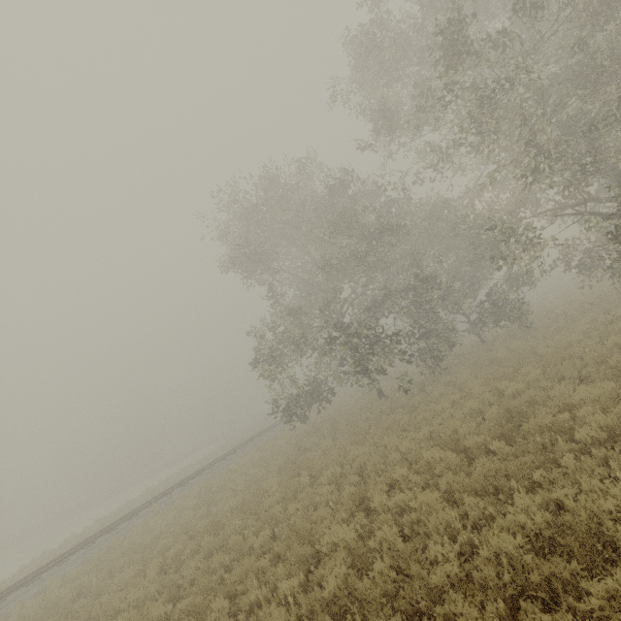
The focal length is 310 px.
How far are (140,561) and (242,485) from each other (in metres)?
4.77

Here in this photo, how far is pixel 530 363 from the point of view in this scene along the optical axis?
12562mm

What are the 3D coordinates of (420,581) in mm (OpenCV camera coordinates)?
(1596, 3930, 4500)

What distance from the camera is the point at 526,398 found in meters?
9.27

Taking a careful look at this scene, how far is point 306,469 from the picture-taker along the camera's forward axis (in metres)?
12.9

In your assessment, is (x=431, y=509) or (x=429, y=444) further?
(x=429, y=444)

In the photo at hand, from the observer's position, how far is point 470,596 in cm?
449

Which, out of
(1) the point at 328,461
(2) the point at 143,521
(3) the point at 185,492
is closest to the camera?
(1) the point at 328,461

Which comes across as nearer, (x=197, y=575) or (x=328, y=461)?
(x=197, y=575)

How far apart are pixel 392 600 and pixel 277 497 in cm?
774

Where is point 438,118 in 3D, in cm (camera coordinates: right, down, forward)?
(528, -793, 1284)

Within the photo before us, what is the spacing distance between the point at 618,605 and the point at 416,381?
16653 mm

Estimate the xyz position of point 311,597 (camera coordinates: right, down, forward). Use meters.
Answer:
(0.02, 4.69, 5.08)

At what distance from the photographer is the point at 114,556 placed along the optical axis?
13.3 m

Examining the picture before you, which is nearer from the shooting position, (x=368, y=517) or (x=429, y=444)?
(x=368, y=517)

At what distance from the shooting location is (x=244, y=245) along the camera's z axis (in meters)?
18.0

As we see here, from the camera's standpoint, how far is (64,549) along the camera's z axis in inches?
795

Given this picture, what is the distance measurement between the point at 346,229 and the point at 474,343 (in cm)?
1522

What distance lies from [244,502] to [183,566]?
11.1ft

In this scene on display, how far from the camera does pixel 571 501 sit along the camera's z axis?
4469mm

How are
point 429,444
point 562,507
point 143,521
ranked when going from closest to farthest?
point 562,507 → point 429,444 → point 143,521

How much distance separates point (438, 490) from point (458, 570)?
3424mm
